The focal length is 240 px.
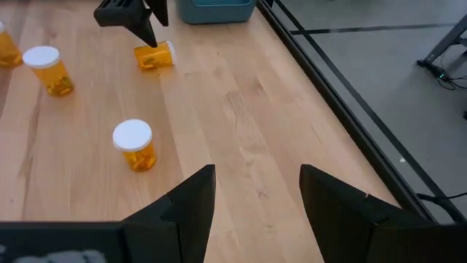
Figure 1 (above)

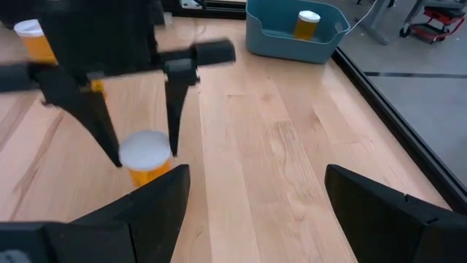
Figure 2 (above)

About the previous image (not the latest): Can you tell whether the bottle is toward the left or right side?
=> left
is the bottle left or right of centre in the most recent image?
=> right
